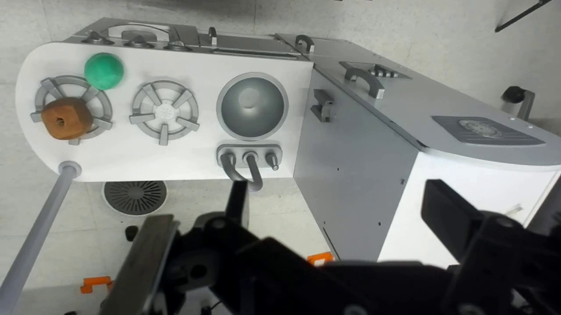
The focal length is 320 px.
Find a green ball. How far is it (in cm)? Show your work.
Position in the image: (104, 70)
Opposite edges: (90, 84), (116, 57)
Apparent size = sqrt((116 - 90)**2 + (84 - 57)**2) = 37 px
Physical size ~ 6.4 cm
Depth = focal length * physical size / apparent size = 320 * 6.4 / 37 = 55.4 cm
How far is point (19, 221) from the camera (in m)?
1.196
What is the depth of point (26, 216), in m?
1.191
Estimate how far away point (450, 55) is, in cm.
124.6
